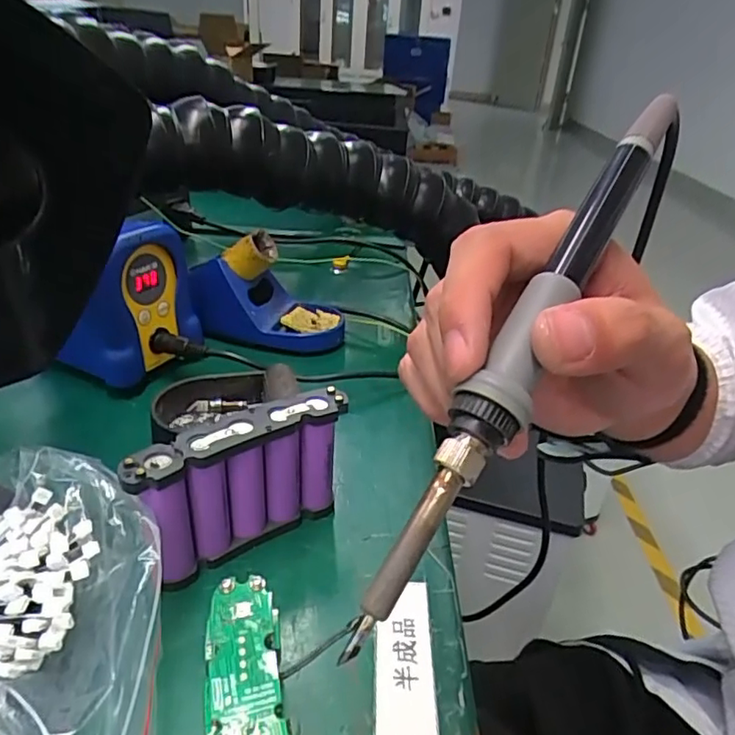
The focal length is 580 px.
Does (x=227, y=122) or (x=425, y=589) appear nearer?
(x=425, y=589)

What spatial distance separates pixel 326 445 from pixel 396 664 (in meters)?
0.11

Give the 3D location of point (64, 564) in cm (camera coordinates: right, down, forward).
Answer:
(-11.9, 7.7, 22.7)

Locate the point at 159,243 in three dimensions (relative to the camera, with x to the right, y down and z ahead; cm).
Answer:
(-15.7, -9.3, 43.7)

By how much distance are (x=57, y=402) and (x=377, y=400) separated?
0.24 metres

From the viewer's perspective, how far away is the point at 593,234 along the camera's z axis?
184mm

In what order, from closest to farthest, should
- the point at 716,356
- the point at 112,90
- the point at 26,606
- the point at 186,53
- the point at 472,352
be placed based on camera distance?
the point at 472,352 → the point at 26,606 → the point at 112,90 → the point at 716,356 → the point at 186,53

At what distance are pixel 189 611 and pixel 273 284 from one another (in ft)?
1.14

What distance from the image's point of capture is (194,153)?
1.573 feet

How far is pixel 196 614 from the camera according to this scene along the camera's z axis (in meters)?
0.28

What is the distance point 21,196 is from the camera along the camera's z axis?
0.949ft

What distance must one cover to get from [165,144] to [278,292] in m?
0.17

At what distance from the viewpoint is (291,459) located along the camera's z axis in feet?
1.03

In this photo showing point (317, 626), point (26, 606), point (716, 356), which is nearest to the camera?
point (26, 606)

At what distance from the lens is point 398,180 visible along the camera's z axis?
581mm

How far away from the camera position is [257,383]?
43.3 cm

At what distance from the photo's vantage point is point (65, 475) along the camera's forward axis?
0.877 ft

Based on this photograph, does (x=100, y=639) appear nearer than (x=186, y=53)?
Yes

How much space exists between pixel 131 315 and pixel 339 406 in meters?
0.21

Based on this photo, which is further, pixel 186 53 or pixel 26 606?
pixel 186 53

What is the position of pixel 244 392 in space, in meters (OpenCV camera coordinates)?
(-0.091, 0.019, 0.430)

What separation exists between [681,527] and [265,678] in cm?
58.2

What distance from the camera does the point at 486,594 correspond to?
0.88 metres
